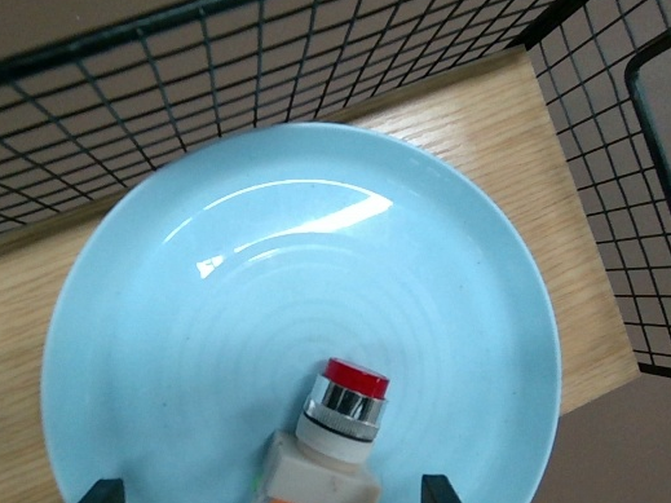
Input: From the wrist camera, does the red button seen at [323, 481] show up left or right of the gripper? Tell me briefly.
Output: The red button seen at [323, 481]? right.
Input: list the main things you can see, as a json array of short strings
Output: ["light blue plate", "white device with a red top", "wooden surface", "black wire mesh", "dark gripper tips"]
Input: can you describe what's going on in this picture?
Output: a light blue plate sits on a wooden surface, with a white device with a red top and silver collar over its lower part. black wire mesh runs along the top and right side. two dark gripper tips poke in at the bottom edge.
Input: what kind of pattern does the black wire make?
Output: the wires cross to form a grid of small rectangular openings.
